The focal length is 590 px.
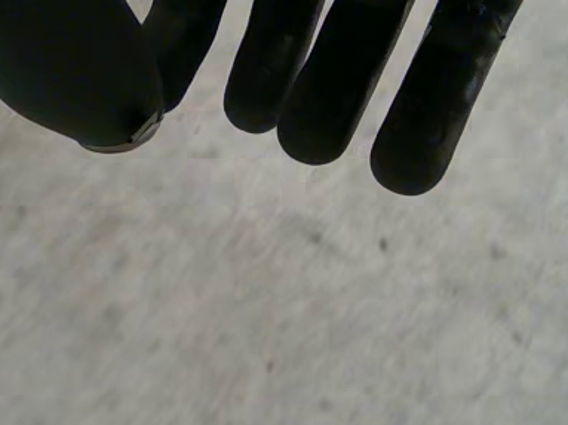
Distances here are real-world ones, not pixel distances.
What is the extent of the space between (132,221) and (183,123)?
0.11 metres

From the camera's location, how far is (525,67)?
62.3 centimetres

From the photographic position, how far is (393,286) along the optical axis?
54.9cm

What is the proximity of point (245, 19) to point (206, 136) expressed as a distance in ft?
0.44

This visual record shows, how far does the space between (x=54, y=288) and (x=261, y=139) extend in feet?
0.77

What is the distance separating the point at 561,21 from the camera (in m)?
0.64

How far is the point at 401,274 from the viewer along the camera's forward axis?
0.55 meters

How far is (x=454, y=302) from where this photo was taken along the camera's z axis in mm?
554

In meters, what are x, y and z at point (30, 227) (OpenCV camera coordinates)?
(-0.230, 0.014, 0.514)

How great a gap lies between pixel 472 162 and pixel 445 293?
134 mm

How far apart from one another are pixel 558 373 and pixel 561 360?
1.2 cm

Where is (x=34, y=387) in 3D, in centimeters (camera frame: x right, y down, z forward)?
(-21.1, 14.8, 48.5)

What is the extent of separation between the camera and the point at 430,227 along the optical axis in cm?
56.7

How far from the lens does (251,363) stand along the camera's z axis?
515 mm

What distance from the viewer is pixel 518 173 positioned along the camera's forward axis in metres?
0.59

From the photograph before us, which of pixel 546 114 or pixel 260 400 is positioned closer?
pixel 260 400

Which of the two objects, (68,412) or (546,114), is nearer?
(68,412)

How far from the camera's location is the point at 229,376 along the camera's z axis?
1.673ft

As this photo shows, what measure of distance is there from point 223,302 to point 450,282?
0.687ft

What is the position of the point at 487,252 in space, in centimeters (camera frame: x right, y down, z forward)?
(18.9, 3.7, 56.9)
